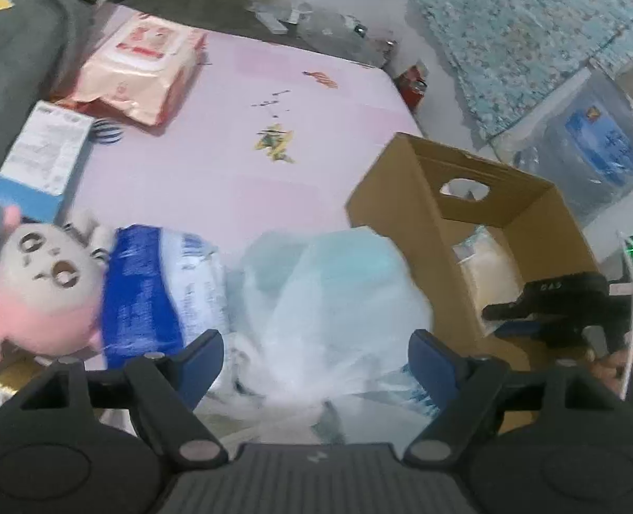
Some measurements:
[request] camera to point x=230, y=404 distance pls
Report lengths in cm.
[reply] Estimated at 21.0 centimetres.
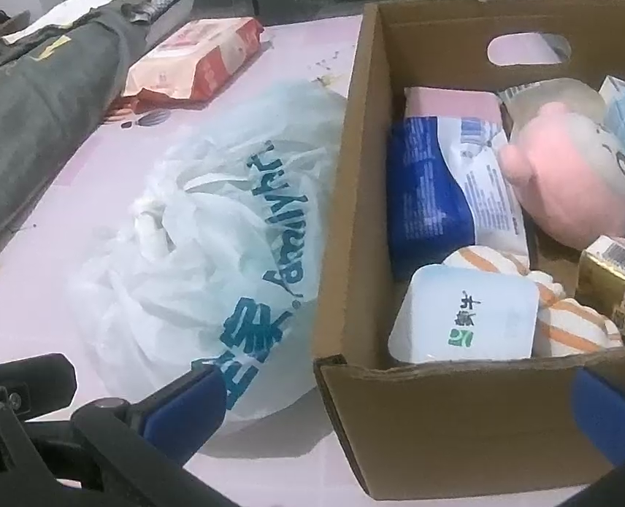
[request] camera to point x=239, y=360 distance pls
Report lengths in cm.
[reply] Estimated at 23.5 centimetres.
